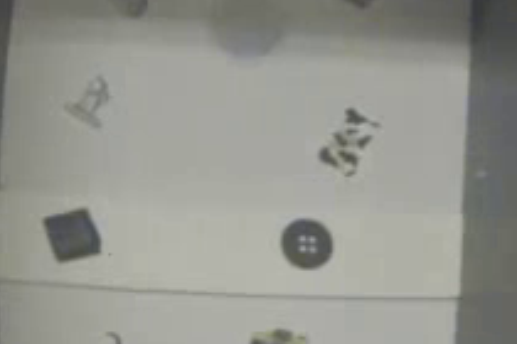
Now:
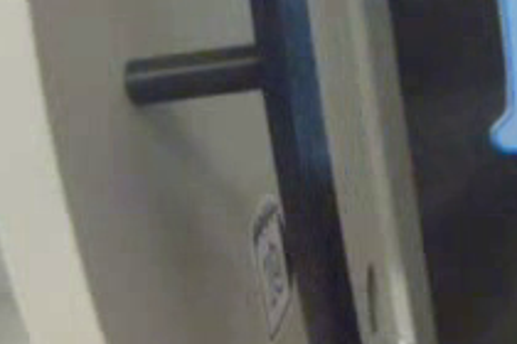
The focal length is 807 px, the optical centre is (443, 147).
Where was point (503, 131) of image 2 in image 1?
out of view
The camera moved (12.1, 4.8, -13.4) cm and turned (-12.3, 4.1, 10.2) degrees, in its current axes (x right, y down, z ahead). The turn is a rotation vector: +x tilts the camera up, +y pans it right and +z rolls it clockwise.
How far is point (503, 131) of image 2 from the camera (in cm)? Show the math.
In image 1: out of view, so can't triangulate
Depth by eye ≈ 109.4 cm
